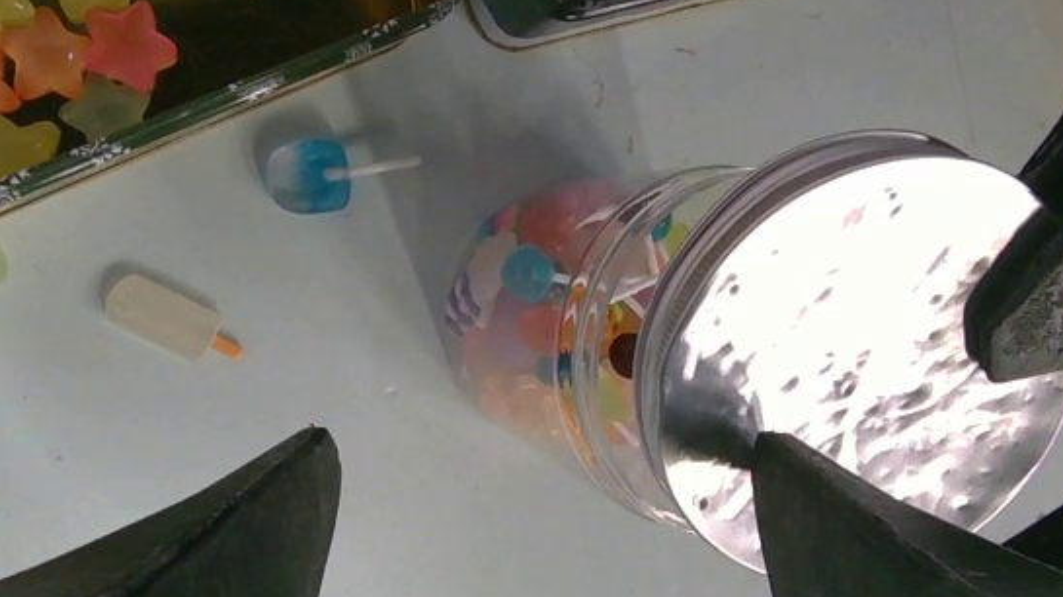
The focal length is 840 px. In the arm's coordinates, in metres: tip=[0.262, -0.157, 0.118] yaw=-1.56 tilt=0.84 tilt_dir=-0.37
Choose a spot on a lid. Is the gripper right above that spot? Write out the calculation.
Lid: pixel (870, 350)
Where the gripper would land: (393, 368)
Offset right in the image: about 0.052 m
Offset up in the image: about 0.018 m
Image right, in the arm's axes = (cos(yaw), sin(yaw)) = (cos(-1.56), sin(-1.56)) = (0.011, -1.000)
Image up, in the arm's axes = (-sin(yaw), cos(yaw)) = (1.000, 0.011)
Move = offset right * image right + offset up * image up = 0.052 * (0.011, -1.000) + 0.018 * (1.000, 0.011) = (0.019, -0.052) m
Target = tip + move = (0.262, -0.157) + (0.019, -0.052) = (0.281, -0.209) m
Distance to move = sqrt(0.019^2 + (-0.052)^2) = 0.055 m
Lined up (within 0.02 m)? 0.055 >= 0.02, so no
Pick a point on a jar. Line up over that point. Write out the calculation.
Jar: pixel (558, 328)
Where the gripper would land: (393, 368)
Offset right in the image: about 0.022 m
Offset up in the image: about 0.018 m
Image right, in the arm's axes = (cos(yaw), sin(yaw)) = (cos(-1.56), sin(-1.56)) = (0.011, -1.000)
Image up, in the arm's axes = (-sin(yaw), cos(yaw)) = (1.000, 0.011)
Move = offset right * image right + offset up * image up = 0.022 * (0.011, -1.000) + 0.018 * (1.000, 0.011) = (0.018, -0.022) m
Target = tip + move = (0.262, -0.157) + (0.018, -0.022) = (0.280, -0.179) m
Distance to move = sqrt(0.018^2 + (-0.022)^2) = 0.028 m
Lined up already (within 0.02 m)? 0.028 >= 0.02, so no
